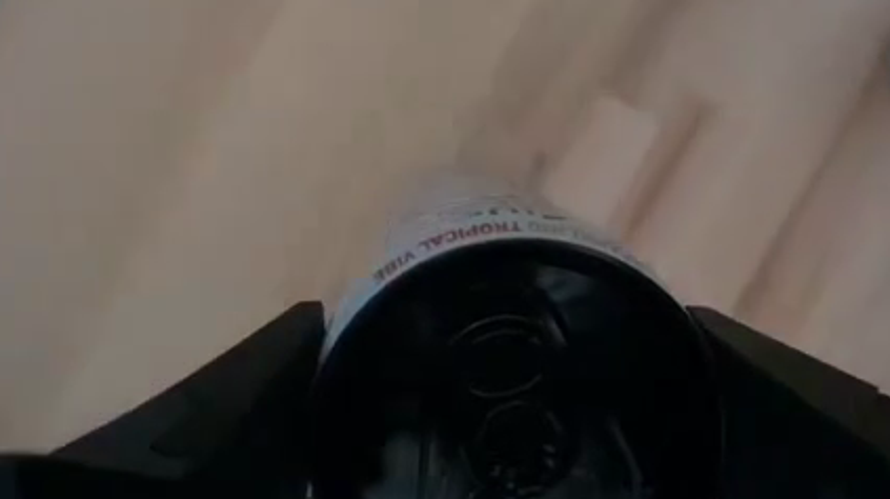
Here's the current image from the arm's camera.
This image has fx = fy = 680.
1. Hey, is the slim white can at (503, 409) within 3.2 centimeters of your fingertips right now?
Yep
